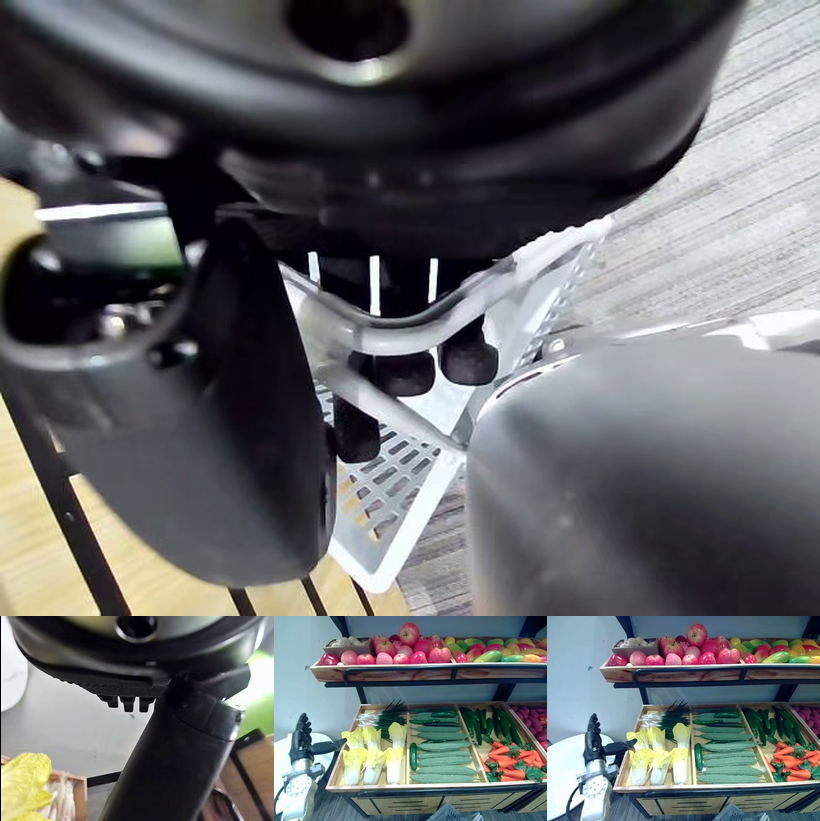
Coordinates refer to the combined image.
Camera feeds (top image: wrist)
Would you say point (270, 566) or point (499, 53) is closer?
point (499, 53)

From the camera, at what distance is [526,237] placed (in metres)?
0.067

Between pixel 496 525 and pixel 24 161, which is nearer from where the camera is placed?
pixel 24 161

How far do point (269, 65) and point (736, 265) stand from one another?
2.908 ft

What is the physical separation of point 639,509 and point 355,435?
0.076 meters

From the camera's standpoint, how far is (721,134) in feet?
2.156

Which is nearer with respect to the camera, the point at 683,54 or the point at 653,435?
the point at 683,54

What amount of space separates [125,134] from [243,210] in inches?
0.61

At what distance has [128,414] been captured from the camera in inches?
1.99

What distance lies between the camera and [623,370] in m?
0.122

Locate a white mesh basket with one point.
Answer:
(410, 476)

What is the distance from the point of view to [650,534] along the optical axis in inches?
3.07

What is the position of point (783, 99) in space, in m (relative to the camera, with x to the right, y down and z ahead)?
(0.614, -0.360, 0.635)

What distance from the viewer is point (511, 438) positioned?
0.404ft

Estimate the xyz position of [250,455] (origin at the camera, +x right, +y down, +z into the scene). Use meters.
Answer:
(-0.027, 0.023, 0.063)

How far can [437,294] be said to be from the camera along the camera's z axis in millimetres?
103

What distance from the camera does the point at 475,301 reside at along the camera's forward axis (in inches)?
3.86

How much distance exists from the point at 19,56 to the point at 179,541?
0.078m
